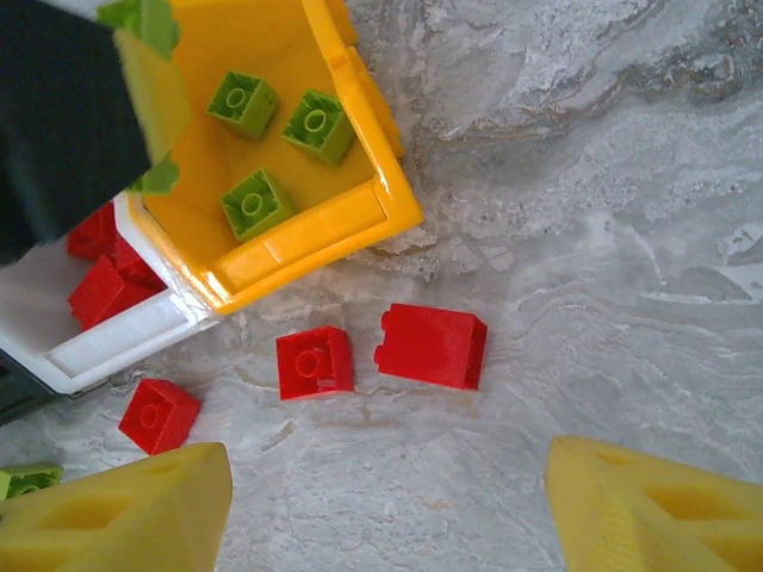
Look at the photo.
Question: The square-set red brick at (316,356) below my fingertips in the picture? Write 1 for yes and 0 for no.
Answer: 0

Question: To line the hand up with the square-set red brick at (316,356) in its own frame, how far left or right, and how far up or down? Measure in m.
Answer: left 0.033m and down 0.056m

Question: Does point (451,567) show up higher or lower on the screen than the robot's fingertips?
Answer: lower

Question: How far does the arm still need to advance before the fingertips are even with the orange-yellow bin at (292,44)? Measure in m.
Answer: 0.274m

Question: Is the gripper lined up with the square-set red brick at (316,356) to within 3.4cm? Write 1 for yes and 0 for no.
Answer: 0

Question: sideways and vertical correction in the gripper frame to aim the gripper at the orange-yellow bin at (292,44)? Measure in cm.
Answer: left 5.9cm and up 8.6cm

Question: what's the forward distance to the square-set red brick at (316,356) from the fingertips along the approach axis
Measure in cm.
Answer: 12.2cm

